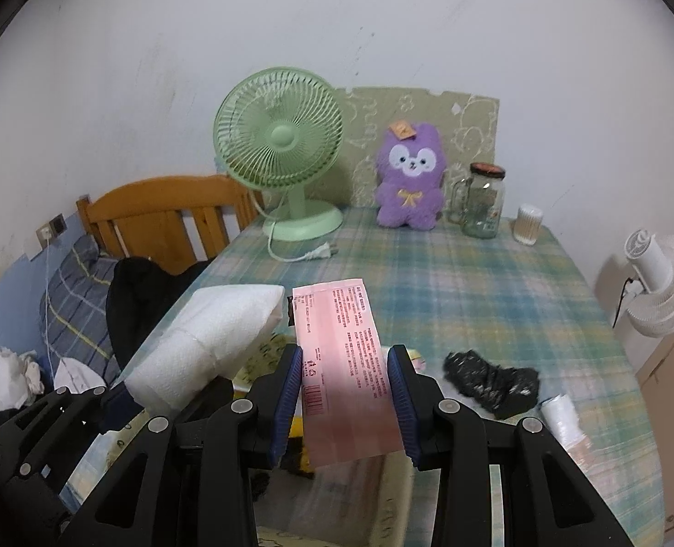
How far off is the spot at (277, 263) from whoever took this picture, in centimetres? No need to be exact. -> 48 centimetres
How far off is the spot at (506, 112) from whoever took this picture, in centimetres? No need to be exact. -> 45 centimetres
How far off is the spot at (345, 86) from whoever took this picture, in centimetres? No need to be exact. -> 50 centimetres
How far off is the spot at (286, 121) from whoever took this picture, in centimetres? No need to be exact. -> 38 centimetres
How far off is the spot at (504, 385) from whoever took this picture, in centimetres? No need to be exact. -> 22 centimetres
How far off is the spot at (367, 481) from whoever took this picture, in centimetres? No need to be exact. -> 16 centimetres
